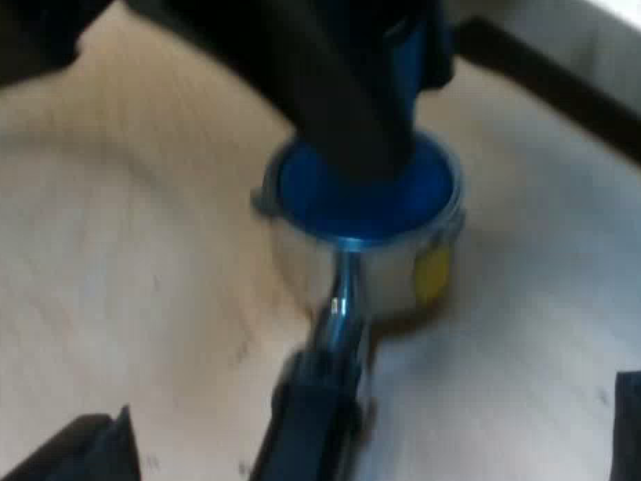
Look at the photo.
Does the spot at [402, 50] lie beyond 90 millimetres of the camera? yes
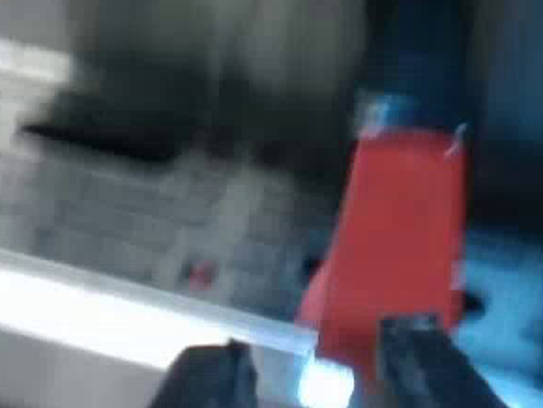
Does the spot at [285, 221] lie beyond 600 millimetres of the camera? no
